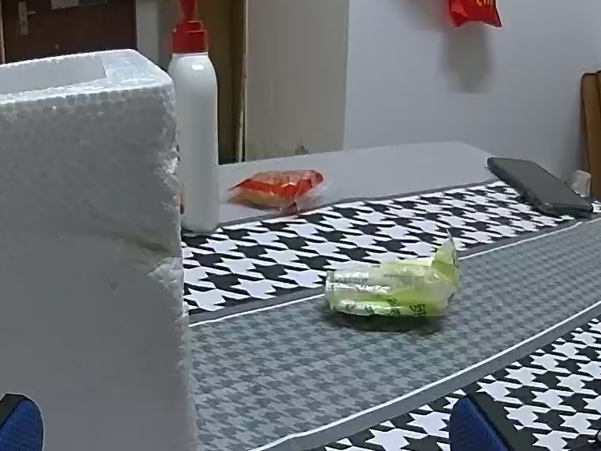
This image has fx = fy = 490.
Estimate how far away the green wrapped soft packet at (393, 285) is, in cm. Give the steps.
True size ≈ 4.0 cm
Edge pixels: (387, 259), (403, 321)
Size in the image = √((403 - 387)² + (321 - 259)²) = 64 px
Depth = focal length × true size / size in the image = 490 × 4.0 / 64 = 30.6 cm
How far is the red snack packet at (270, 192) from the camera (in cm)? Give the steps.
True size ≈ 7.9 cm
Edge pixels: (231, 195), (314, 190)
Size in the image = √((314 - 231)² + (195 - 190)²) = 83 px
Depth = focal length × true size / size in the image = 490 × 7.9 / 83 = 46.6 cm
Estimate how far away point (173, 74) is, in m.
0.36
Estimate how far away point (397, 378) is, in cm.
25.5
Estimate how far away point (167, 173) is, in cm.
13.4
